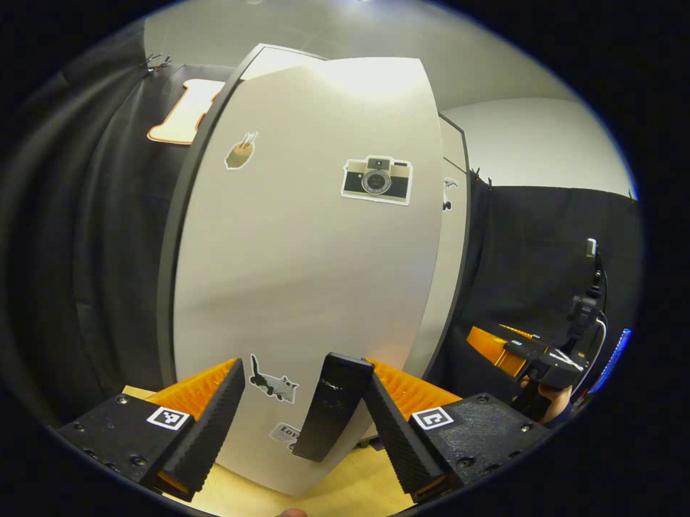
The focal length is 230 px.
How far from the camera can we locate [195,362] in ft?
0.586

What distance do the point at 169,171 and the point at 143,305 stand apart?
43.5 cm

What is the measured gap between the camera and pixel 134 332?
41.2 cm

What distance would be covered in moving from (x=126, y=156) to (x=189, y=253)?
58.2cm

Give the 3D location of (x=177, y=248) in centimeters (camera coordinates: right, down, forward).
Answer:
(-16.8, -1.2, 18.7)

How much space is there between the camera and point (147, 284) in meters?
0.448

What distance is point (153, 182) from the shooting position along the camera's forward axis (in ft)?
1.395

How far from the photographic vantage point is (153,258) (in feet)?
1.494

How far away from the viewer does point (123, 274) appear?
39.9 cm

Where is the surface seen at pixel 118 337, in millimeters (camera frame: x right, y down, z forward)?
(-631, 262, 376)

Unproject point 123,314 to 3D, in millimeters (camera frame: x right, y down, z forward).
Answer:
(-601, 178, 393)

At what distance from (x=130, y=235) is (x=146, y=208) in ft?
0.311

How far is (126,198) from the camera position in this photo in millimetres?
386

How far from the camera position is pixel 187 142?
1.484 feet

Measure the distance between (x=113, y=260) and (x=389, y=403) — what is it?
70.2cm

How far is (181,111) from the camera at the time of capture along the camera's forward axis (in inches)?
16.39
